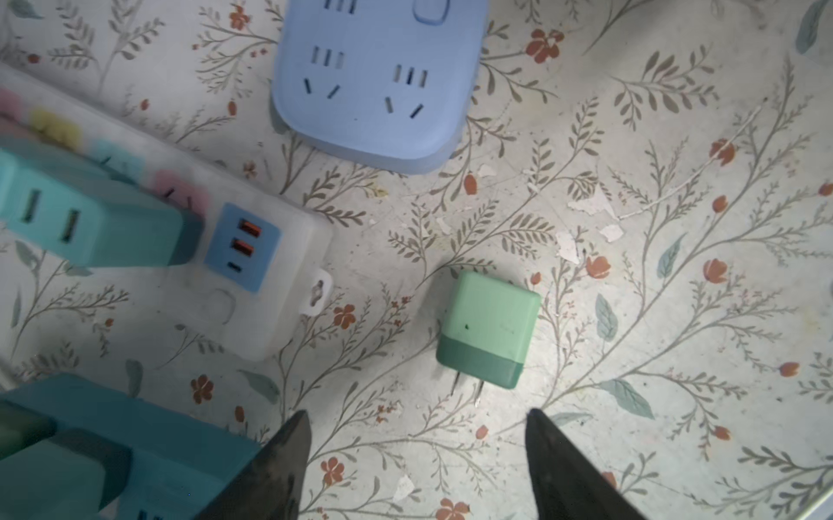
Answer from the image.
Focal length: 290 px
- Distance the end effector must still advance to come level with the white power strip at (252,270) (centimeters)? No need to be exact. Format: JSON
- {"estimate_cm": 7}
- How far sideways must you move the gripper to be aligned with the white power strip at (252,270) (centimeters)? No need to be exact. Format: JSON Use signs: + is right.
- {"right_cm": -8}
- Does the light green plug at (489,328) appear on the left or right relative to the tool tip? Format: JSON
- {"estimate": "right"}
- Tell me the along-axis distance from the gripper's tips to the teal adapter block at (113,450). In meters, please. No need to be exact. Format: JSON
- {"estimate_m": 0.04}
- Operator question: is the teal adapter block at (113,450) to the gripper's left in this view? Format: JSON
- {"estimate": true}
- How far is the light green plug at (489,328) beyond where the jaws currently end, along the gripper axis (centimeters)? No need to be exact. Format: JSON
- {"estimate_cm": 5}
